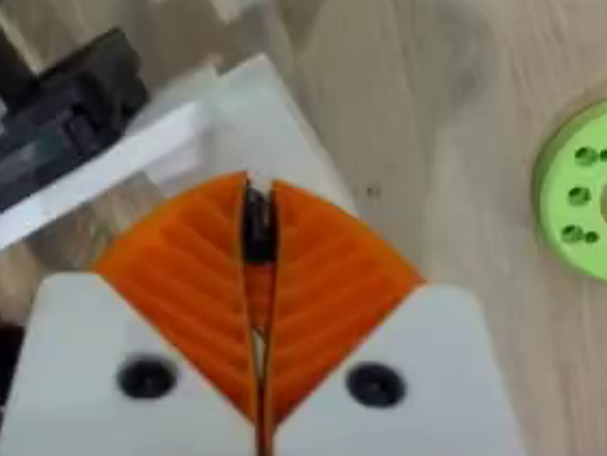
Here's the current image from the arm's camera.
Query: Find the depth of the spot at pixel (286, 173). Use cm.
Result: 20.4 centimetres.
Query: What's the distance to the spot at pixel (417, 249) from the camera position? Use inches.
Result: 15.8 inches.
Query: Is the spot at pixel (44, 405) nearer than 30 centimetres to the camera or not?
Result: Yep.
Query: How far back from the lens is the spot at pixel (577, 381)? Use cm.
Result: 43.3 centimetres.
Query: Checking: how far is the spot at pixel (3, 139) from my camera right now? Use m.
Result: 0.177 metres.
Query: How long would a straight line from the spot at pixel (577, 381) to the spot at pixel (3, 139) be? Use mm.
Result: 347 millimetres.
